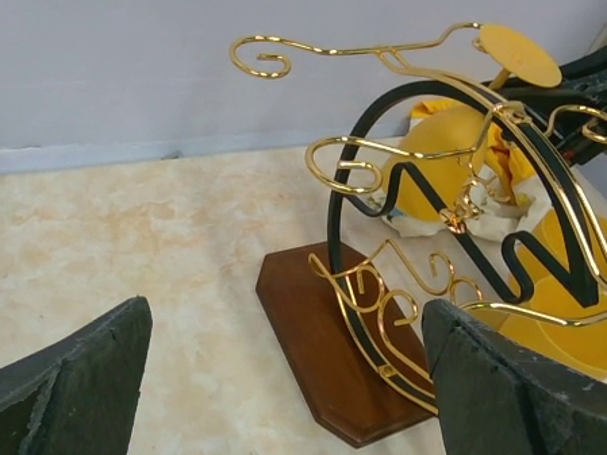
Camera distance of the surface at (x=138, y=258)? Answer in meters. 0.536 meters
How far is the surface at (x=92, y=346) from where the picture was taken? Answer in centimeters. 10.6 centimeters
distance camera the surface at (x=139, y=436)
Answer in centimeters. 42.2 centimeters
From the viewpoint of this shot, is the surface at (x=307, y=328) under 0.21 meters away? No
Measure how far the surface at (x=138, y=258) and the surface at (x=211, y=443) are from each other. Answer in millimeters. 204 millimeters
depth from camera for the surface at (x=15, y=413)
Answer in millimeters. 75 millimeters
